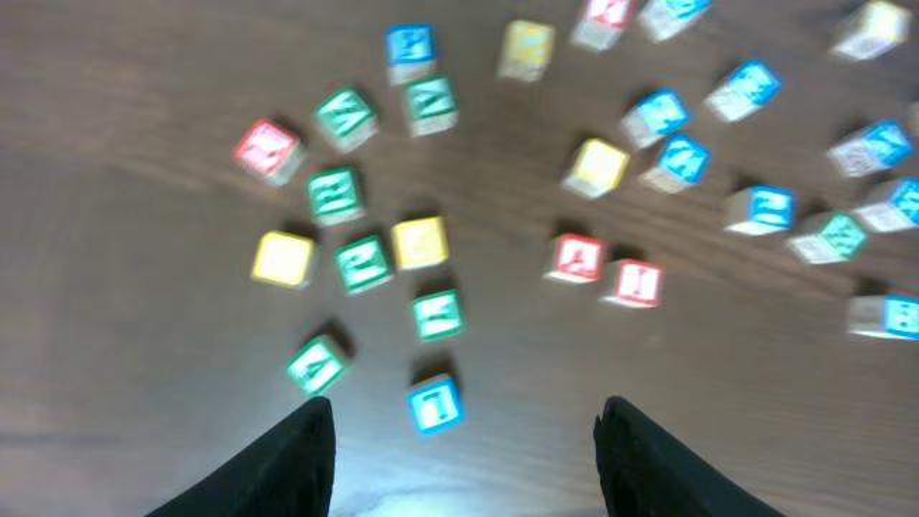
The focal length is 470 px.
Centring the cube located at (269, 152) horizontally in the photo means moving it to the right.
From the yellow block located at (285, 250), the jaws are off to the right as seen in the photo.
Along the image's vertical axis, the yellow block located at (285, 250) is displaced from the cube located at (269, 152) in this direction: down.
